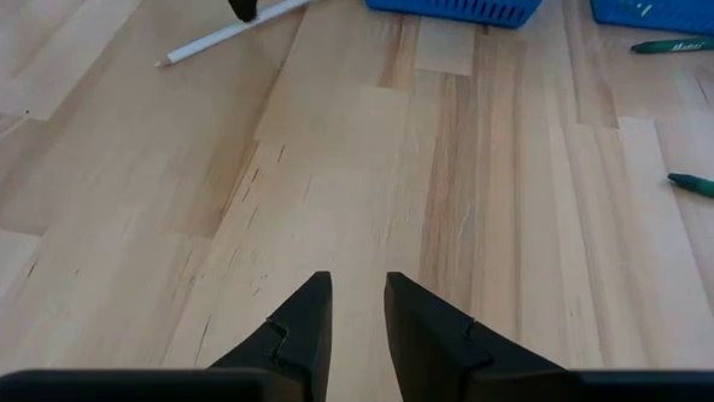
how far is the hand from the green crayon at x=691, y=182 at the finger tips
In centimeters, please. ~23.9 cm
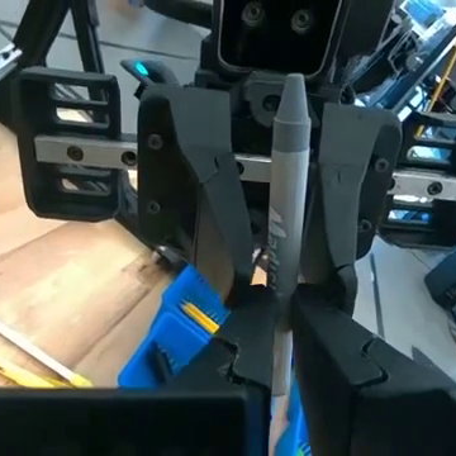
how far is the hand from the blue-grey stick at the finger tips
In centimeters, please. ~4.7 cm
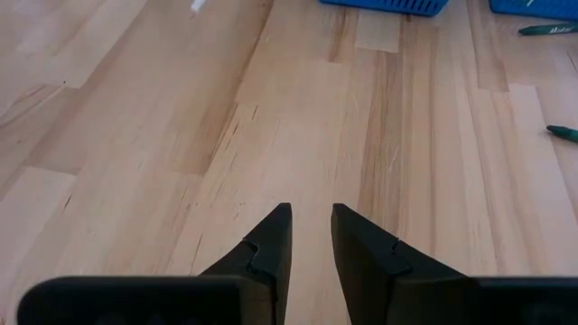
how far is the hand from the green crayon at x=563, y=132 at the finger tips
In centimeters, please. ~23.9 cm
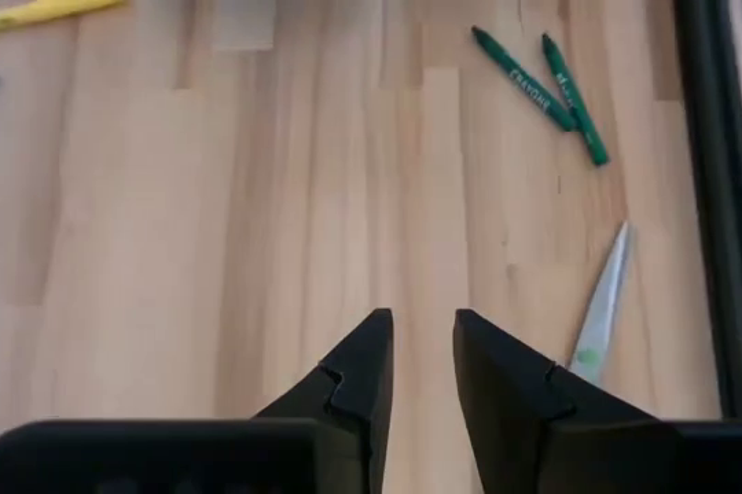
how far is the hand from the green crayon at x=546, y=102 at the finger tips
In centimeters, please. ~20.6 cm
